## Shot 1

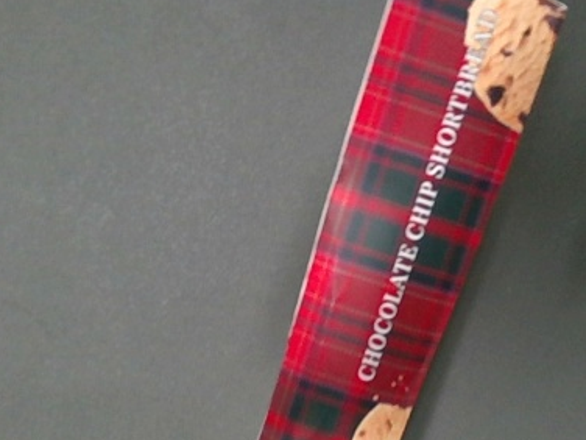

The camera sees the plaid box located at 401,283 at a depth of 14.7 cm.
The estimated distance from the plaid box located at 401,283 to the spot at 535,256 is 10.4 cm.
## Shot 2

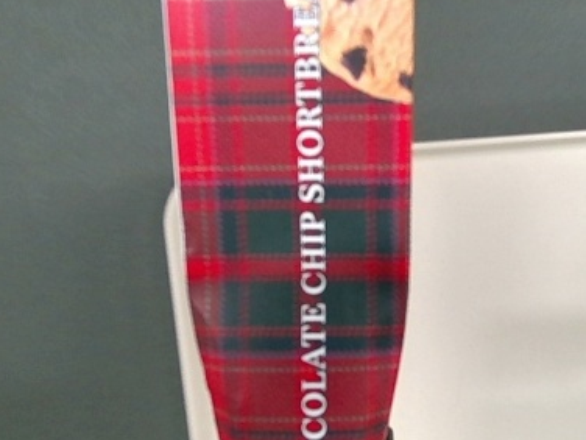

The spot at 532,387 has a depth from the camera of 34.5 cm.
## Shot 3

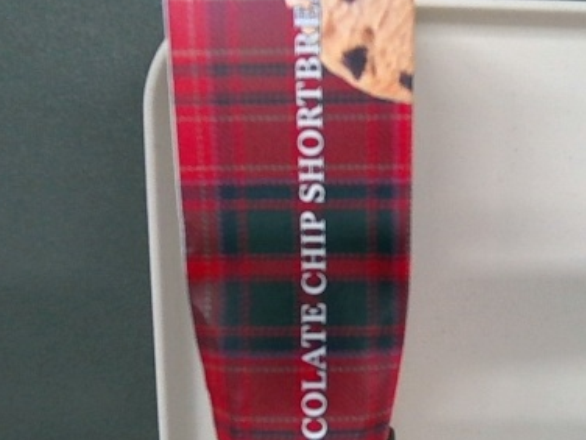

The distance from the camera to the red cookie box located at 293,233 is 9.8 cm.
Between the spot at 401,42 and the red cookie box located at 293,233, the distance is 3.4 cm.
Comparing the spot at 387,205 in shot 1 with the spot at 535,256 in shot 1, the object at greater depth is the spot at 535,256 in shot 1.
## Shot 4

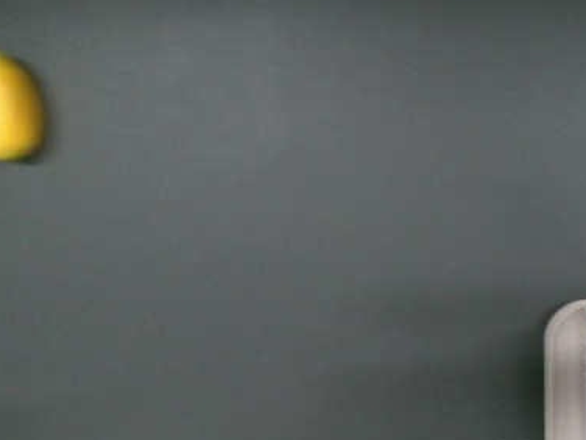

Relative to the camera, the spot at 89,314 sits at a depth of 52.4 cm.
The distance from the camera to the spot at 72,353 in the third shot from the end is 35.4 cm.
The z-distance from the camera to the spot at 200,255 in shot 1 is 23.8 cm.
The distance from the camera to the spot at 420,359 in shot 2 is 34.6 cm.
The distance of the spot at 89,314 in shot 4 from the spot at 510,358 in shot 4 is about 35.8 cm.
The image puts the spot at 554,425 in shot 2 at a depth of 34.6 cm.
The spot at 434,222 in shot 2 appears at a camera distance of 34.1 cm.
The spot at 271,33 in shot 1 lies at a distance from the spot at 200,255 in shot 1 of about 8.6 cm.
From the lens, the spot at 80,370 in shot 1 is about 25.0 cm away.
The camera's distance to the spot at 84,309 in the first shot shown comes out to 24.5 cm.
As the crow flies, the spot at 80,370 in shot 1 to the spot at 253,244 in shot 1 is 8.8 cm.
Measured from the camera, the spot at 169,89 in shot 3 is 20.0 cm away.
